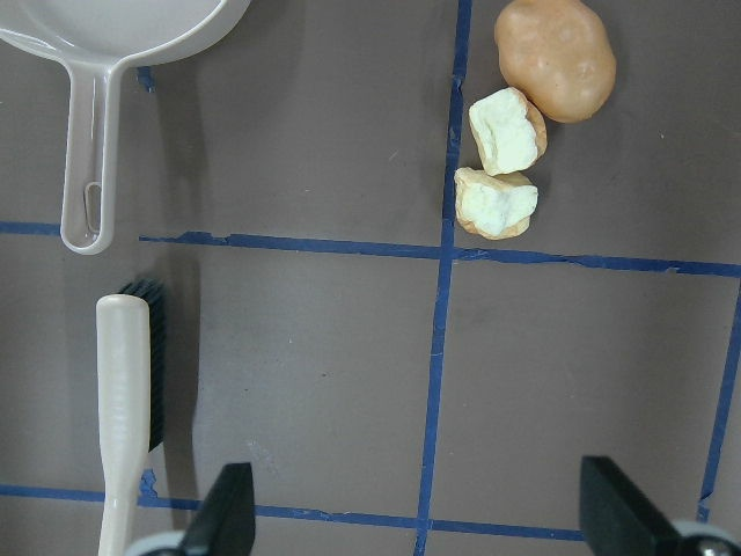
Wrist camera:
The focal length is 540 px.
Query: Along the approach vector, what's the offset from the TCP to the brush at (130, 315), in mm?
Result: 239 mm
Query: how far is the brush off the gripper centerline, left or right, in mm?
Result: 192 mm left
